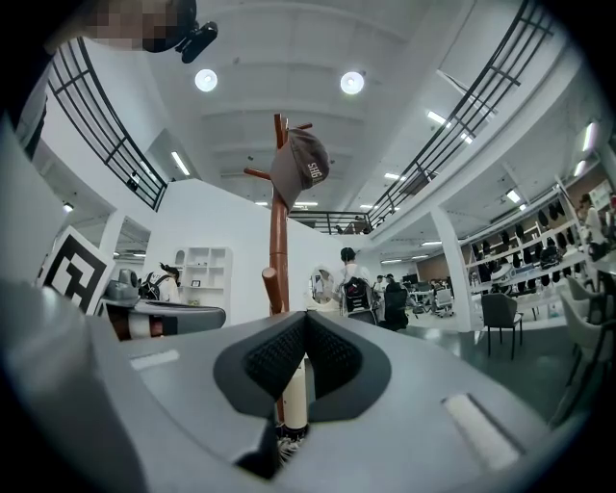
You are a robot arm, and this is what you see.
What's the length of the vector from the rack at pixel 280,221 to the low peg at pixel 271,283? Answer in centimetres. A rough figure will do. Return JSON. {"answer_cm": 14}
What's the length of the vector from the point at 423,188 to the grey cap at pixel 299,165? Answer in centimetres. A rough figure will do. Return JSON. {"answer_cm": 328}
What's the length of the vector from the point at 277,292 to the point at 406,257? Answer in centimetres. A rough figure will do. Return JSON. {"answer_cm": 620}
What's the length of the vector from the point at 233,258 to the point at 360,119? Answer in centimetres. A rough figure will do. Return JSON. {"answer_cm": 501}
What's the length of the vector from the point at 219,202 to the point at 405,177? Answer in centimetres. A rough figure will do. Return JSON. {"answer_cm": 440}
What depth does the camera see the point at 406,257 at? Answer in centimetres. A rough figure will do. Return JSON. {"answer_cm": 501}
